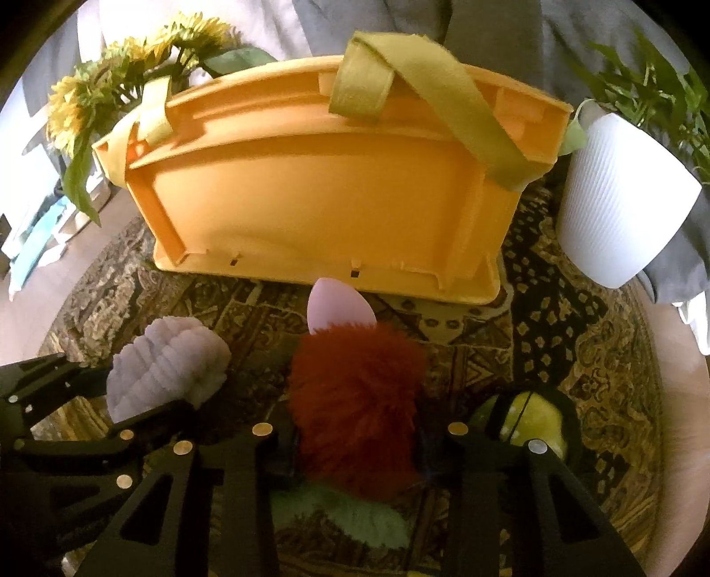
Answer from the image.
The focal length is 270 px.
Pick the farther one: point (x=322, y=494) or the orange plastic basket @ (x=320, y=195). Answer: That would be the orange plastic basket @ (x=320, y=195).
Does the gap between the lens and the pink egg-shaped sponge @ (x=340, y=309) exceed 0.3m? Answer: no
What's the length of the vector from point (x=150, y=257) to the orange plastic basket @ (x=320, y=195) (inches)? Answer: They're about 8.6in apart.
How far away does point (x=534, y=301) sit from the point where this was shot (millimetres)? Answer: 182mm or so.
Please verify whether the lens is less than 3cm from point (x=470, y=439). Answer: no
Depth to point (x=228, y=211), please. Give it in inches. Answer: 6.2in.
